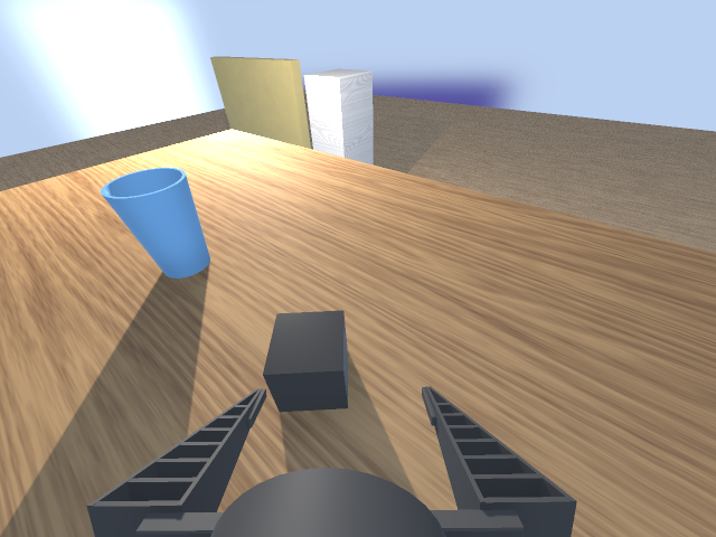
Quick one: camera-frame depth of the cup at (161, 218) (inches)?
10.3 inches
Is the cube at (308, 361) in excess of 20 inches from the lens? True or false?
false
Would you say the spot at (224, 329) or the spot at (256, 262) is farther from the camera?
the spot at (256, 262)
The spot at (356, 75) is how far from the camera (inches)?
52.4 inches
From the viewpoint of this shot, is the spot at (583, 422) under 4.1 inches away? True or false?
false
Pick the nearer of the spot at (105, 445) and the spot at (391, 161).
the spot at (105, 445)
